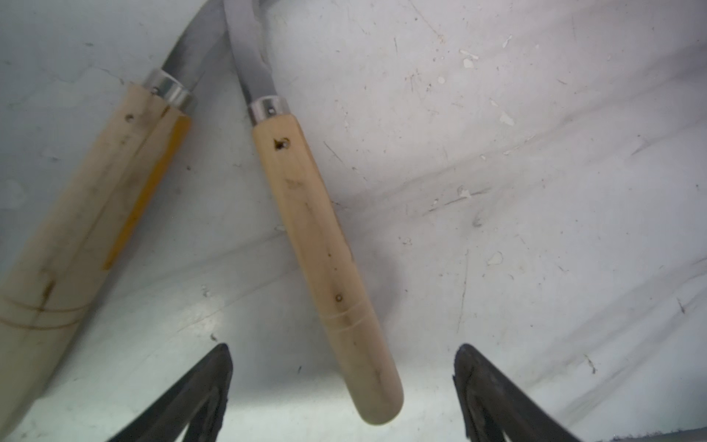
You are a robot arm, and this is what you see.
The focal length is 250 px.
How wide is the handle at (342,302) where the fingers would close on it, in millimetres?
21 mm

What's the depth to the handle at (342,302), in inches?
4.0 in

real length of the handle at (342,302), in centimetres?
12.6 cm

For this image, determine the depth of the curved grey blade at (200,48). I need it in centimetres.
10.1 cm

